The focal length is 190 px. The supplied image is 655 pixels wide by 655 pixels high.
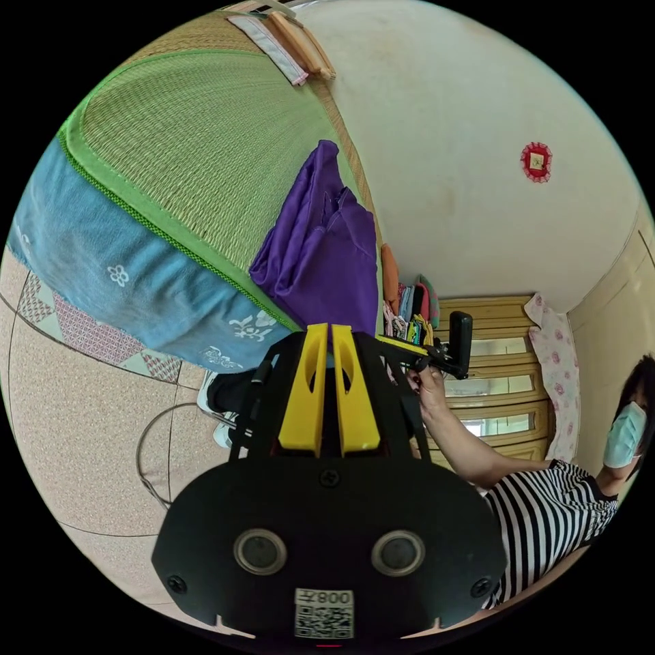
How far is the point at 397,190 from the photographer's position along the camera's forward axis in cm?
77.3

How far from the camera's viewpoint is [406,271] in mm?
1355

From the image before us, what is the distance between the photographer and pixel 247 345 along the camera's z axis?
0.22 meters

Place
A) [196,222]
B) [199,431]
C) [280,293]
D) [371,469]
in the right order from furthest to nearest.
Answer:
[199,431]
[280,293]
[196,222]
[371,469]

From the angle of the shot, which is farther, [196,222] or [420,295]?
[420,295]

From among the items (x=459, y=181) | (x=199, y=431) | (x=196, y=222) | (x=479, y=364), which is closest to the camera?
(x=196, y=222)

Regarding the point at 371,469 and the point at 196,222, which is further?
the point at 196,222

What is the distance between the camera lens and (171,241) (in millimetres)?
85

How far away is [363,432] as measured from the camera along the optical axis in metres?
0.06

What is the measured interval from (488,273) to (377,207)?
41.72 inches

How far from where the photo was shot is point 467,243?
3.187ft

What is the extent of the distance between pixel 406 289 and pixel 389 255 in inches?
15.76

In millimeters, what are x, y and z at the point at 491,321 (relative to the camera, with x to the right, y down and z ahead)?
(1421, -92, 1310)

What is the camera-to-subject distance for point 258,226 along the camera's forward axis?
156 millimetres

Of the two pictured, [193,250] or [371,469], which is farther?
[193,250]

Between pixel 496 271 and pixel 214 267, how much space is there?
1.77 metres

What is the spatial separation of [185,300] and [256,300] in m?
0.06

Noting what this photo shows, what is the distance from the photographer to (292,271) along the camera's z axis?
0.17m

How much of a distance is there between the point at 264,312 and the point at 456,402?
1.63 meters

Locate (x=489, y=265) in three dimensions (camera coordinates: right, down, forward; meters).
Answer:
(1.210, -0.501, 1.083)

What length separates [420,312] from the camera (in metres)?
1.25

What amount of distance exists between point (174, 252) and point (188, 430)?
2.112ft

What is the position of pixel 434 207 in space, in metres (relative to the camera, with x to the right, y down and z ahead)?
(0.575, -0.672, 0.813)
